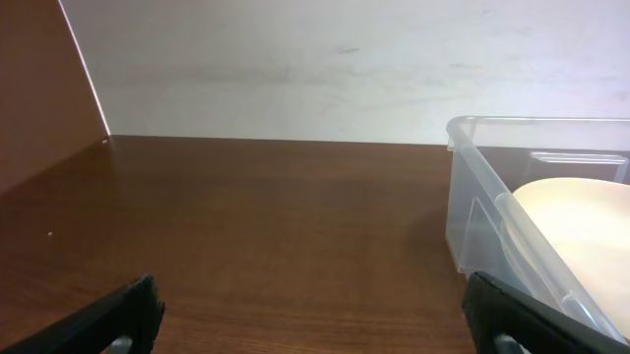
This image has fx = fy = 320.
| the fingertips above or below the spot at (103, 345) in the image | Above. |
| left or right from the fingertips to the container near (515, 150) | Right. |
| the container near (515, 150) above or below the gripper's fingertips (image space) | Above. |
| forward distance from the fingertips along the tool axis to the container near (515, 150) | 25 cm. |
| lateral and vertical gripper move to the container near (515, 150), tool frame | Right by 21 cm, down by 5 cm. |
